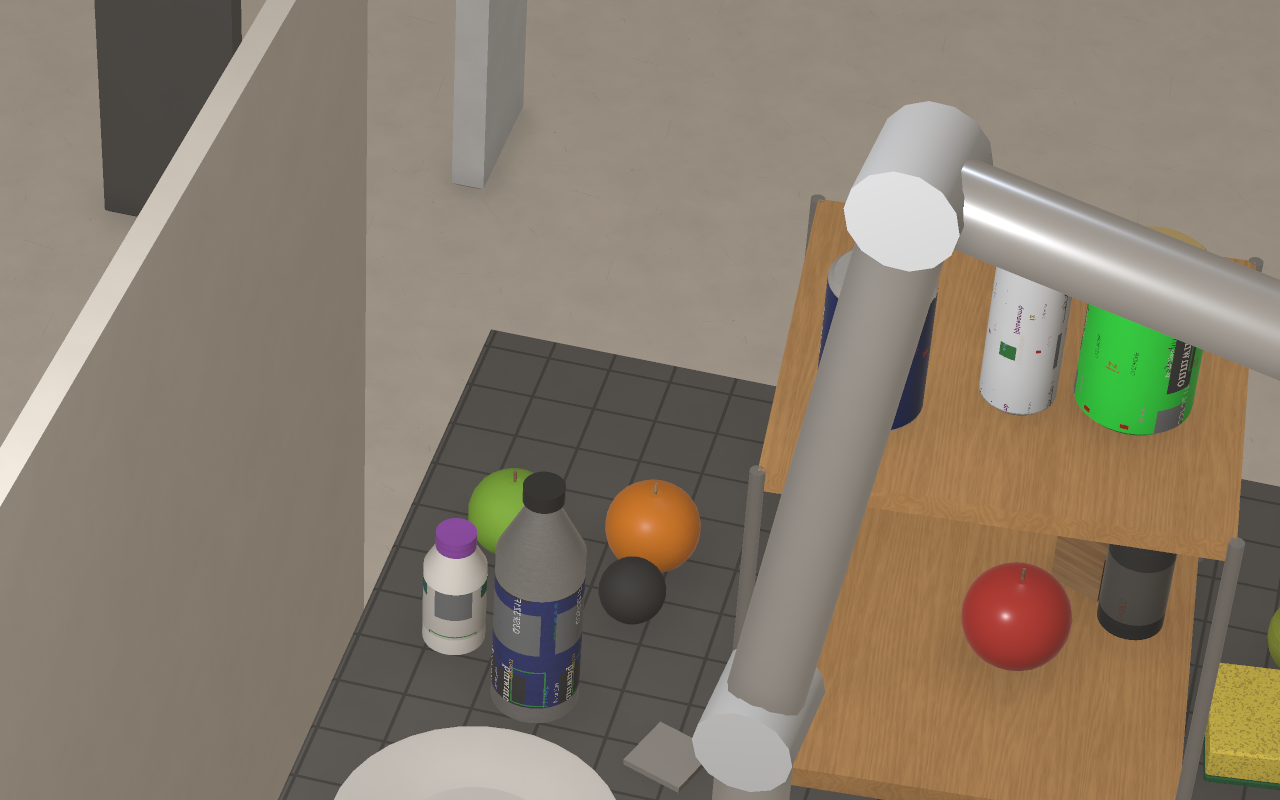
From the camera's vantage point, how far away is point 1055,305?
2476 mm

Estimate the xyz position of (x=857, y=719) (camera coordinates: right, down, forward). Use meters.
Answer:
(0.158, 0.231, 2.692)

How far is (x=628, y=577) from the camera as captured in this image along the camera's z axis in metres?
2.750

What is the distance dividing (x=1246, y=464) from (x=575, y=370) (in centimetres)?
129.7

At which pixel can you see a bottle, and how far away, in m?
(538, 607), 2.623 m

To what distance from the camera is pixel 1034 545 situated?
2847mm

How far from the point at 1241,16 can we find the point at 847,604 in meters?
2.166

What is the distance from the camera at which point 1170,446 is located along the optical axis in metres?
2.522

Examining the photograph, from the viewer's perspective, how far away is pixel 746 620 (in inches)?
94.58

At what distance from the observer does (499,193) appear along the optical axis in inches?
172.77

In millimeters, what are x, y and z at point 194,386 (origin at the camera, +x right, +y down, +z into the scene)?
(-313, -9, 2613)

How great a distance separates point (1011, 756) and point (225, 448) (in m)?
0.615

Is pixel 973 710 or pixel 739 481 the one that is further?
pixel 739 481

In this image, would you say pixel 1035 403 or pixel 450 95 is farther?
pixel 450 95

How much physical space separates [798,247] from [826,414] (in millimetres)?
2096

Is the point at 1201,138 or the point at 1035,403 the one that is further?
the point at 1201,138

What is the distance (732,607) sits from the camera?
2.802 metres

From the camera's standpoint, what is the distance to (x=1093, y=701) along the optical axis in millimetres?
2719
